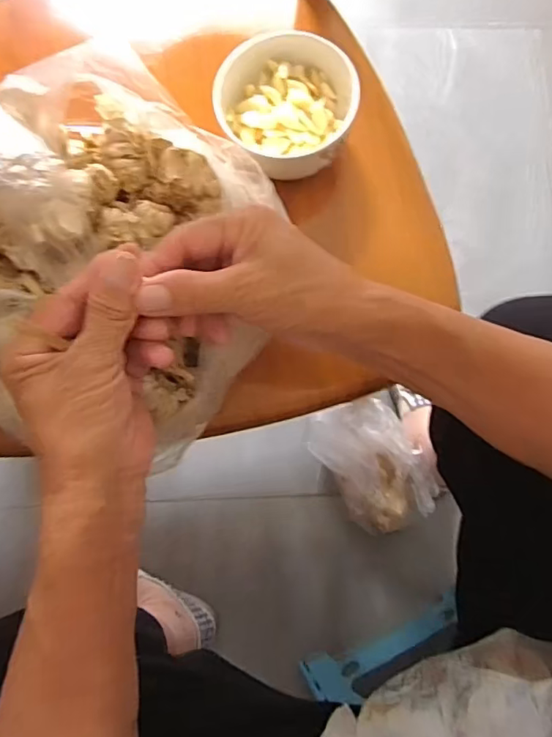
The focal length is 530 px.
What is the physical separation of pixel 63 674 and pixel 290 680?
0.607 m

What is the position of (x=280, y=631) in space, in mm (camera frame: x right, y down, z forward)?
(7, 389, 789)

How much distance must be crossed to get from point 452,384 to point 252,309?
0.127 metres

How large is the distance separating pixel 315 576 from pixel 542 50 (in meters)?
0.993

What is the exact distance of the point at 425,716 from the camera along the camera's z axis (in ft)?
1.223

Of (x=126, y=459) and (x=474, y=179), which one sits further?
(x=474, y=179)

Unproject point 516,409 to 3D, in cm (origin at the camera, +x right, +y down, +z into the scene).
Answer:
(14.4, 2.4, 31.9)

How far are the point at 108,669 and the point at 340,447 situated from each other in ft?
1.702

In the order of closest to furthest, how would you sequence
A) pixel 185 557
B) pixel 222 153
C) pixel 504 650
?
pixel 222 153, pixel 504 650, pixel 185 557

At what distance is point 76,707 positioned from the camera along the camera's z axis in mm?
273

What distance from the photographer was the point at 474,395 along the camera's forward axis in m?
0.315

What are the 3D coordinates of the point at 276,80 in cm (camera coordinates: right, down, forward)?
(0.0, -22.4, 41.6)

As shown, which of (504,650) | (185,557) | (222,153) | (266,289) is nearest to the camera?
(266,289)

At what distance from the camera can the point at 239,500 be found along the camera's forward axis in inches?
31.37

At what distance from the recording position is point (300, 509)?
2.628 feet

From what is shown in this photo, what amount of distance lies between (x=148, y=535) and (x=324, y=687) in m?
0.314

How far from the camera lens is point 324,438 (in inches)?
30.74

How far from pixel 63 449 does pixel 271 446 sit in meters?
0.549

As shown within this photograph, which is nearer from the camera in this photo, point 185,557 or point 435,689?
point 435,689

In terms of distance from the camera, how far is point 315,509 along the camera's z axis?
2.626 ft

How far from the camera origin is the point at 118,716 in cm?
29.6

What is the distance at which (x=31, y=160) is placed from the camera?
0.305 m
